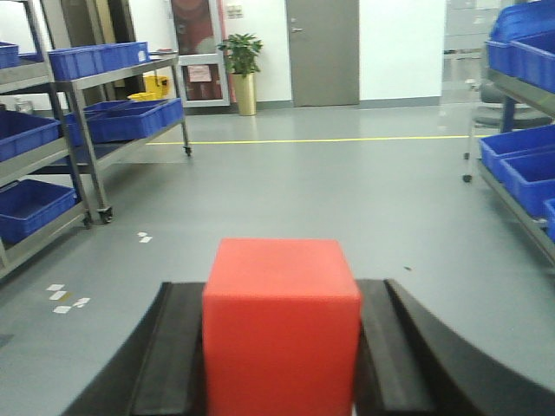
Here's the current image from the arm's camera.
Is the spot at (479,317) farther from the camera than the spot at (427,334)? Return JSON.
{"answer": true}
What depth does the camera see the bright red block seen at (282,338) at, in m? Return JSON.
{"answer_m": 0.09}
